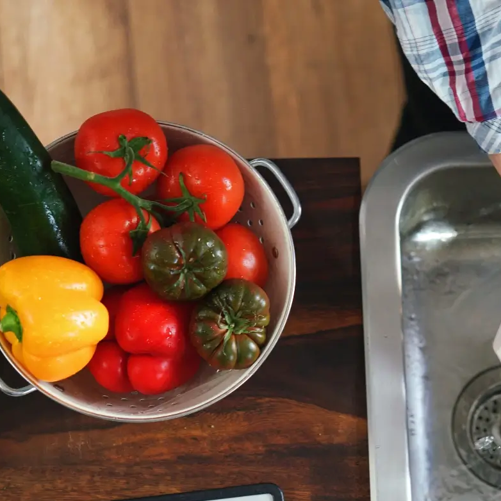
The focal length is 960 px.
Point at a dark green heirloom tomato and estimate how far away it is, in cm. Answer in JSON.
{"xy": [231, 324], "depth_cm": 68.5}
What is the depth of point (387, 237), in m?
0.829
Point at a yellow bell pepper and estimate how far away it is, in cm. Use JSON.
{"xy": [50, 313], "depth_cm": 67.6}
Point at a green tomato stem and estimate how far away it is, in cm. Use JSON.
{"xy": [132, 198], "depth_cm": 68.3}
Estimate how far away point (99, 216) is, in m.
0.696
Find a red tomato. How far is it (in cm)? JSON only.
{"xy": [111, 142], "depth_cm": 70.0}
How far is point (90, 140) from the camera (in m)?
0.703
